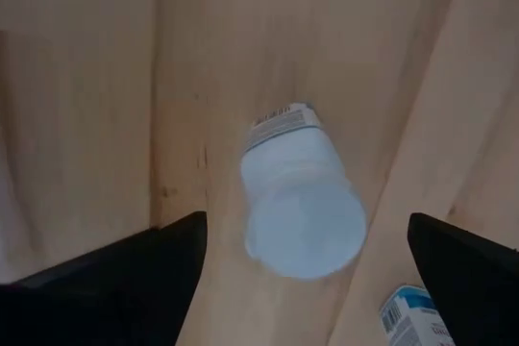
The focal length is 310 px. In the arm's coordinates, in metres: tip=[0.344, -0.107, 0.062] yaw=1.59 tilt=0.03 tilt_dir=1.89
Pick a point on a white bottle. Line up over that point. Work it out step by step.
White bottle: pixel (306, 234)
Spot straight below the gripper: (314, 229)
Gap right in the picture ≈ -0.004 m
Gap up in the picture ≈ 0.005 m
Picture right, in the arm's axes = (cos(yaw), sin(yaw)) = (cos(1.59), sin(1.59)) = (-0.019, 1.000)
Picture up, in the arm's axes = (-sin(yaw), cos(yaw)) = (-1.000, -0.019)
Move = gap right * picture right + gap up * picture up = -0.004 * (-0.019, 1.000) + 0.005 * (-1.000, -0.019) = (-0.005, -0.004) m
New position = tip + move = (0.344, -0.107) + (-0.005, -0.004) = (0.339, -0.111) m
Length of the move = sqrt((-0.005)^2 + (-0.004)^2) = 0.006 m
Already lined up (within 0.02 m)? 0.006 < 0.02, so yes
